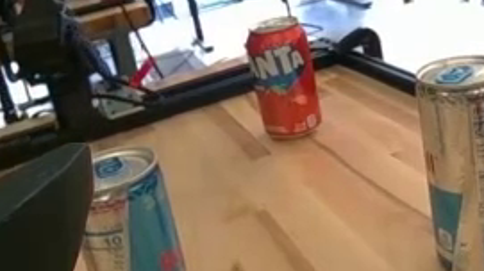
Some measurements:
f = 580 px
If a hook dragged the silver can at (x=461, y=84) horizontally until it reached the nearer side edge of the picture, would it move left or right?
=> right
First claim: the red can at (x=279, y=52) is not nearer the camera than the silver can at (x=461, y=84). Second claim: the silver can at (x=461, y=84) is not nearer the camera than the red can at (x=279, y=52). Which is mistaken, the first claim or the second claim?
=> the second claim
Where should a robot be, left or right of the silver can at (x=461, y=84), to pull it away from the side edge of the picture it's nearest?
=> left
